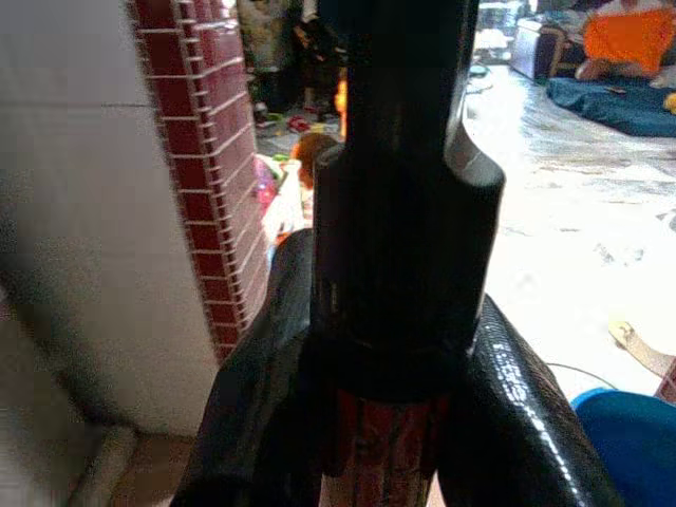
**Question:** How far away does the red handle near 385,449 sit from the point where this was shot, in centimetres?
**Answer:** 6.5 centimetres

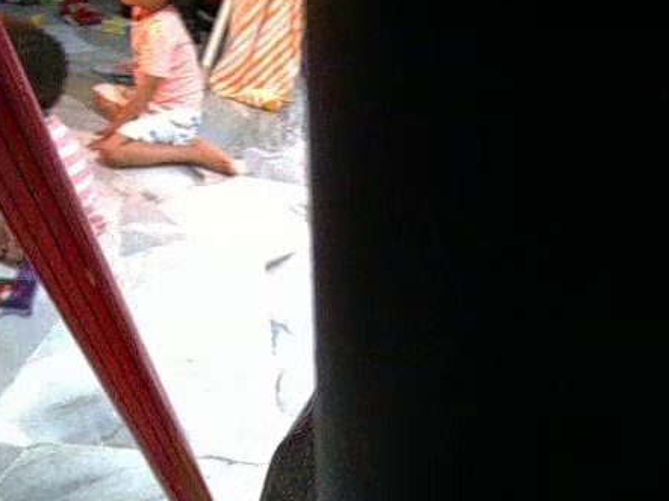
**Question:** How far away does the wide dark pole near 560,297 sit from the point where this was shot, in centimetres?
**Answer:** 5.6 centimetres

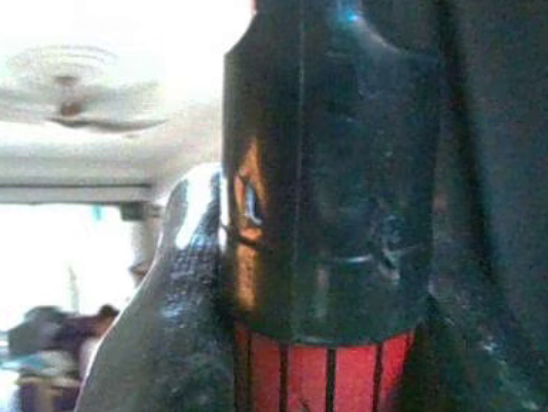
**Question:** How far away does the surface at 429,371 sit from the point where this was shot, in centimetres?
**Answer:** 6.0 centimetres

